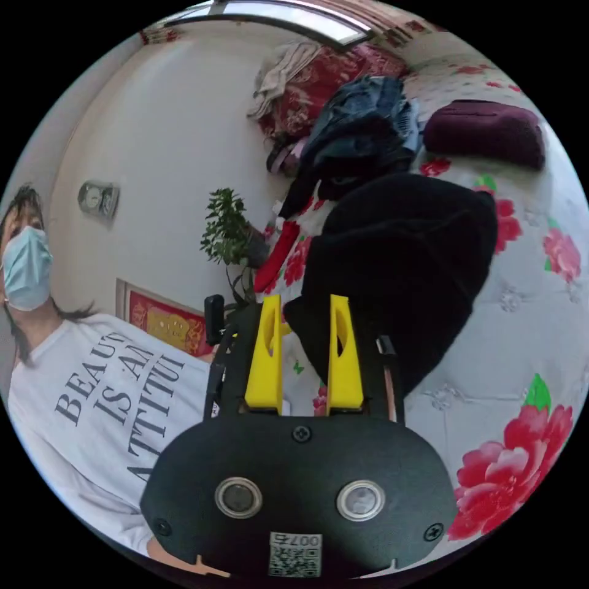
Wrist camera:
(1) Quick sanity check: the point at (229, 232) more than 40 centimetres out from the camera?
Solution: Yes.
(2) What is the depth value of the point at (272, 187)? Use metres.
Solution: 1.083 metres.
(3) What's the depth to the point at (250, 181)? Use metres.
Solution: 1.030 metres.
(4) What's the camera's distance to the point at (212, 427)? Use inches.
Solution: 1.7 inches.
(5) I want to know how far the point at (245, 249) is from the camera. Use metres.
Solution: 0.811 metres.
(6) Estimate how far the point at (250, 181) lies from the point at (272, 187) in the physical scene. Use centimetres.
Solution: 16.9 centimetres.
